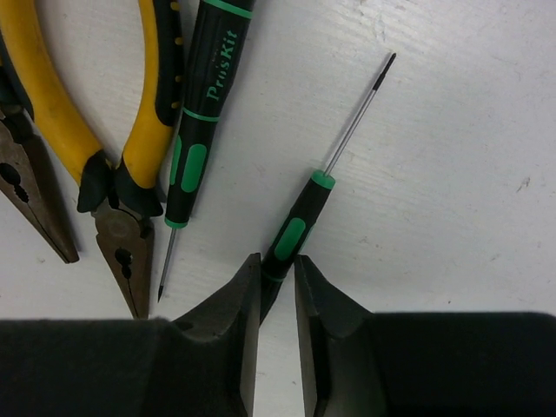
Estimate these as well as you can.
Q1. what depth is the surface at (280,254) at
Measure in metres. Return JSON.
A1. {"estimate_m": 0.144}

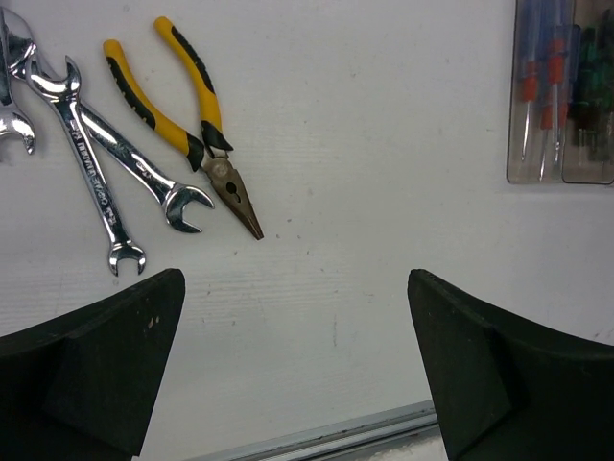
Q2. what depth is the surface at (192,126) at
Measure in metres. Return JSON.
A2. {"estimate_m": 0.265}

